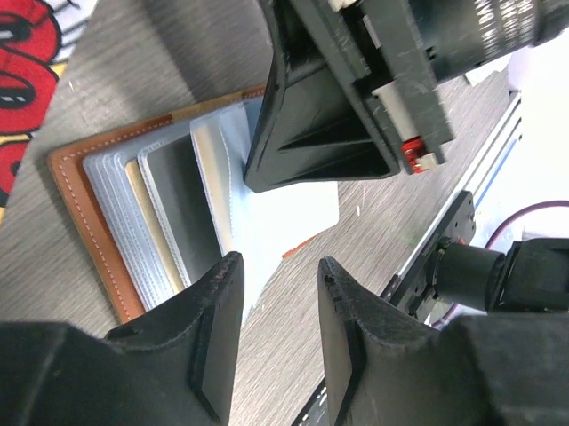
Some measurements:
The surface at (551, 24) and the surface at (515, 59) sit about 0.477 m from each other.
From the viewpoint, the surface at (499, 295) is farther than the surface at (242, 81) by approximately 0.138 m.
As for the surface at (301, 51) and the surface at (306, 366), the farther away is the surface at (306, 366).
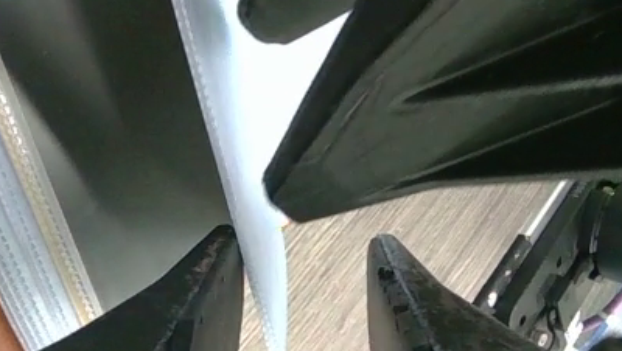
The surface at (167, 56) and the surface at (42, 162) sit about 0.036 m from each other.
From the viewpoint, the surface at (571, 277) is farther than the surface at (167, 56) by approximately 0.217 m.
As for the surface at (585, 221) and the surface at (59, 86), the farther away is the surface at (585, 221).
